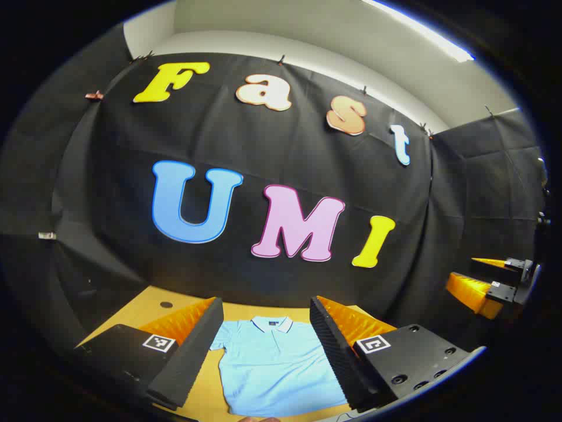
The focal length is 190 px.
(1) closer one? the spot at pixel column 190, row 85 / the wooden table located at column 147, row 311
Answer in a sentence.
Solution: Of the two, the spot at pixel column 190, row 85 and the wooden table located at column 147, row 311, the one nearest the camera is the wooden table located at column 147, row 311.
(2) closer one? the spot at pixel column 127, row 160 / the spot at pixel column 338, row 350
Answer in a sentence.
Solution: Of the two, the spot at pixel column 127, row 160 and the spot at pixel column 338, row 350, the one nearest the camera is the spot at pixel column 338, row 350.
(3) closer one? the spot at pixel column 207, row 169 / the spot at pixel column 295, row 282
Answer in a sentence.
Solution: Of the two, the spot at pixel column 207, row 169 and the spot at pixel column 295, row 282, the one nearest the camera is the spot at pixel column 207, row 169.
